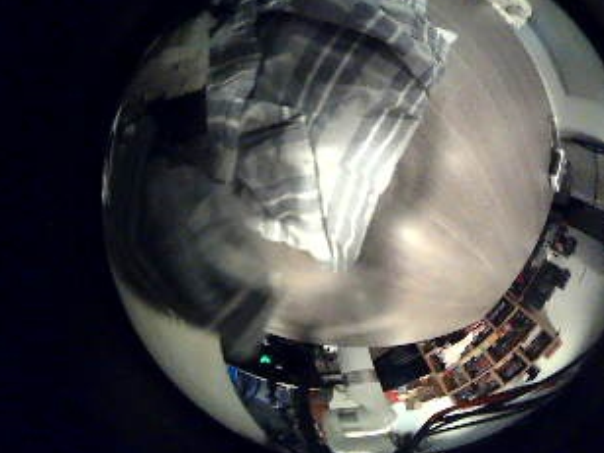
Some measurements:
<question>depth of pixel (450, 85)
Tell me briefly.</question>
<answer>Approximately 58 mm.</answer>
<question>From where the camera sits, does pixel (446, 306) lie nearer than pixel (420, 228)?</question>
<answer>nope</answer>
<question>How far into the scene is pixel (259, 267), counting from the camera? Tell me briefly.</question>
<answer>About 209 mm from the camera.</answer>
<question>Could you figure out which of pixel (436, 159) and pixel (469, 242) is farther away? Answer in a sentence.</question>
<answer>That would be pixel (469, 242).</answer>
<question>Depth estimate for pixel (336, 283), please. Tell me briefly.</question>
<answer>200 mm.</answer>
<question>Taking depth into account, what's the distance between pixel (336, 283) and pixel (450, 85)? Tell me briefly.</question>
<answer>Around 310 mm, point to point.</answer>
